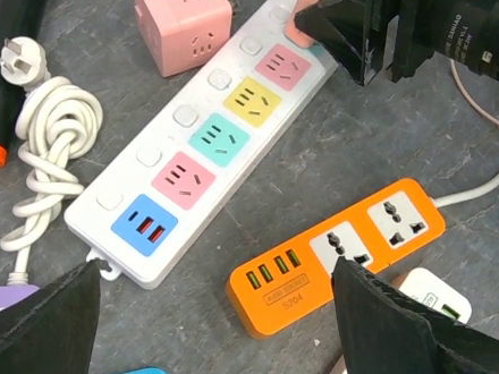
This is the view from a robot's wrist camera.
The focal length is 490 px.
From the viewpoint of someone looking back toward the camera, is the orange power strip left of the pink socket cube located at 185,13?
yes
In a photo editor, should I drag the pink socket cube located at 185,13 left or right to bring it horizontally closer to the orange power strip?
right
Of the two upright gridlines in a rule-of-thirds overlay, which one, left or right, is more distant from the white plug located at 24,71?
right
